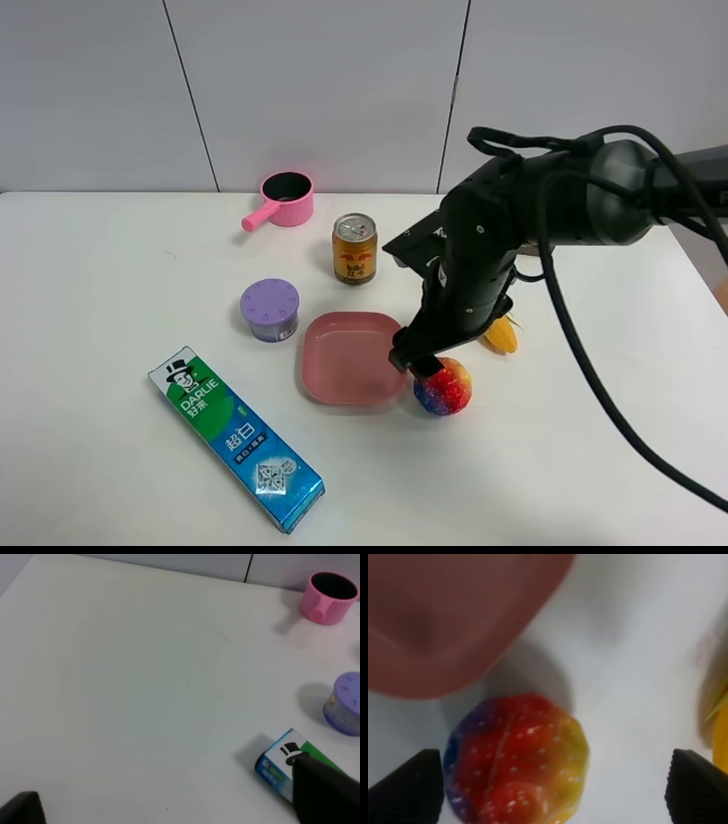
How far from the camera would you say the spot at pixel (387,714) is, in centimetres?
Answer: Around 17.0 cm.
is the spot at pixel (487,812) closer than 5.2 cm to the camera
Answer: No.
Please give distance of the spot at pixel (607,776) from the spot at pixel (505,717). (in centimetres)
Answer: Around 7.8 cm.
